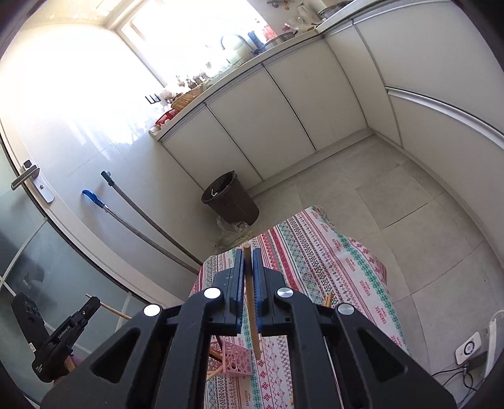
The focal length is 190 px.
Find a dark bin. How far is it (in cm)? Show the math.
Position in the image: (231, 202)
Edge pixels: (216, 212), (247, 193)
Apparent span = √((247 - 216)² + (212 - 193)²) = 36 px
Real span ≈ 21.3 cm
Distance from the camera = focal length · real span / apparent span = 190 · 21.3 / 36 = 112.4 cm
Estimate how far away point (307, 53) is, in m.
0.767
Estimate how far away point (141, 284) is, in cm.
54.2
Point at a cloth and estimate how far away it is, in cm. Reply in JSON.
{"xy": [317, 260], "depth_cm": 42.4}
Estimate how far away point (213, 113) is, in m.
1.023
